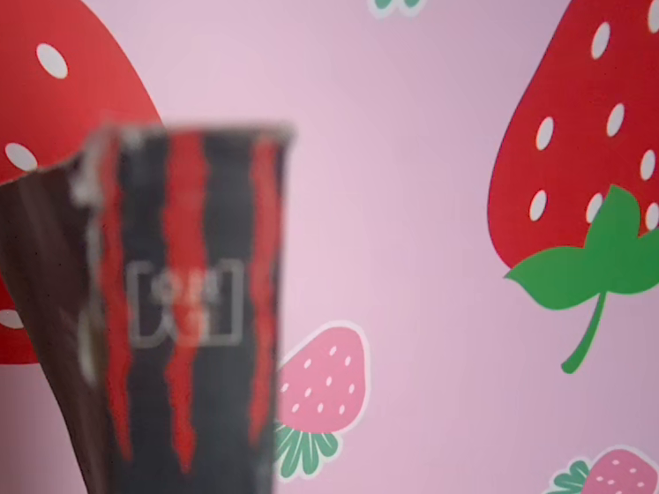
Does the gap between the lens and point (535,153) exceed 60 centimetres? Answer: nope
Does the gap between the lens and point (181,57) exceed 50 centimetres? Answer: nope
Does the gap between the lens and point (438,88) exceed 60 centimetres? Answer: nope
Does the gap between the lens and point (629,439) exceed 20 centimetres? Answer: yep
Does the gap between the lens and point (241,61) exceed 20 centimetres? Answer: yep
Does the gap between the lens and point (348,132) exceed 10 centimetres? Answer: yep
